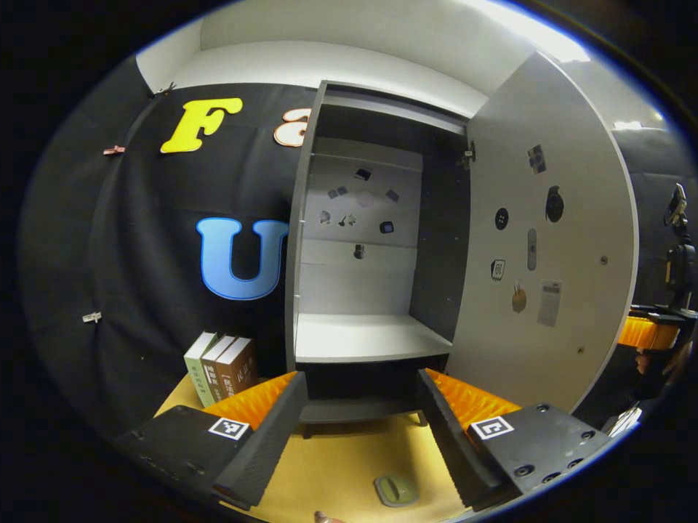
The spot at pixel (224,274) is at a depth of 29.0 inches.
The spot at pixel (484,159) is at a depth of 15.4 inches.
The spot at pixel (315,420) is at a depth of 15.3 inches.
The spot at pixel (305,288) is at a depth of 26.5 inches.
